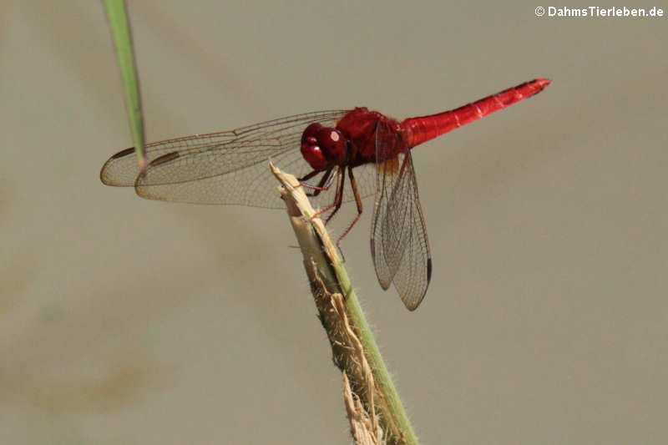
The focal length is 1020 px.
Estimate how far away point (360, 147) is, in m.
0.089
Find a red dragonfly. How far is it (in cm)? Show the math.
Pixel: (321, 165)
Edges: (103, 165), (538, 92)
Size in pixels = √((538 − 103)² + (165 − 92)²) = 441 px
Physical size ≈ 3.9 cm
Depth = focal length × physical size ÷ size in pixels = 1020 × 3.9 ÷ 441 = 9.0 cm
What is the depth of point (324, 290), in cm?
6.6
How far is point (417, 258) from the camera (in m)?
0.086
